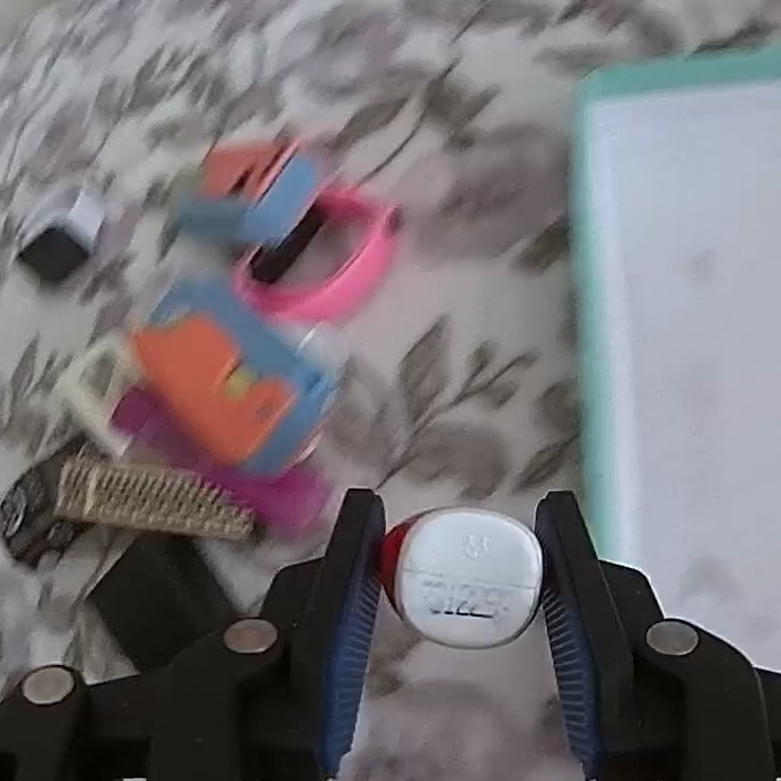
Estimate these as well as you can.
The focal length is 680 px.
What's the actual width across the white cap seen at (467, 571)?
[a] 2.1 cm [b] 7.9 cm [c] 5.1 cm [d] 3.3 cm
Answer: a
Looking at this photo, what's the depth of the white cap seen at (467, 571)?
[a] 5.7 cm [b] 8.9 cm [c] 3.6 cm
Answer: b
